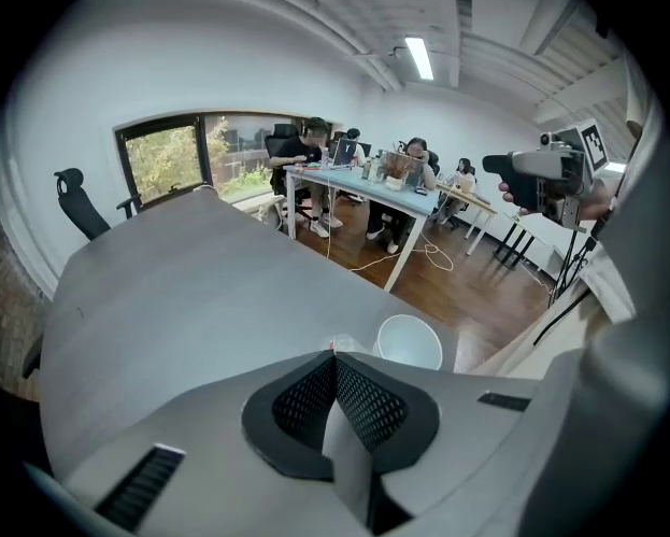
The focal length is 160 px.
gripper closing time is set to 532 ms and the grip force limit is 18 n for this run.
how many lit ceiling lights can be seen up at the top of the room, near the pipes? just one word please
one

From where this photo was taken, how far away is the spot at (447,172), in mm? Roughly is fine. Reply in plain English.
Roughly 2679 mm.

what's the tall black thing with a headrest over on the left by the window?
that's an office chair.

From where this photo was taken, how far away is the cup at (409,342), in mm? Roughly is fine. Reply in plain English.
About 190 mm.

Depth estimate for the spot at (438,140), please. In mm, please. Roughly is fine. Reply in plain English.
Looks like 2439 mm.

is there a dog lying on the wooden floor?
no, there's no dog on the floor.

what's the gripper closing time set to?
the gripper closing time is set to 532 ms.

